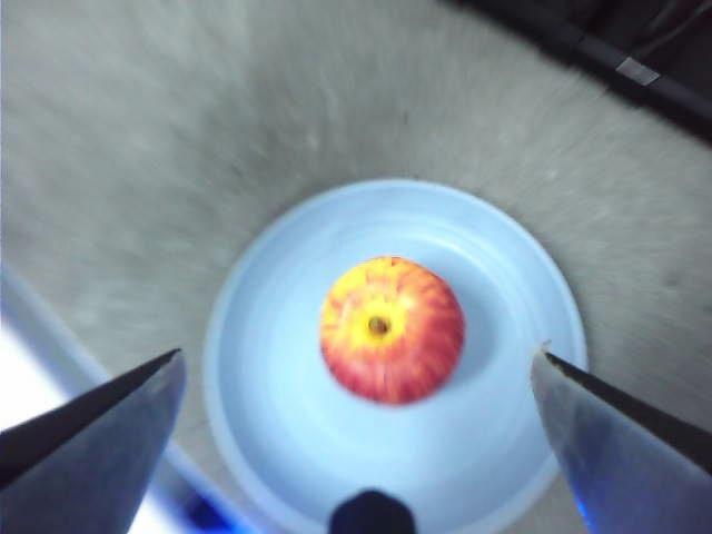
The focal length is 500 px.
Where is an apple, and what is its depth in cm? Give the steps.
Position in the image: (392, 333)
Edge pixels: (323, 307), (460, 353)
Size in the image = sqrt((460 - 323)**2 + (353 - 307)**2) = 145 px
Real size ~ 6.7 cm
Depth = focal length * real size / size in the image = 500 * 6.7 / 145 = 23.1 cm
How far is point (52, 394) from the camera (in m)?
0.32
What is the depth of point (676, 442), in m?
0.07
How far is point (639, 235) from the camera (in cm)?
29.6
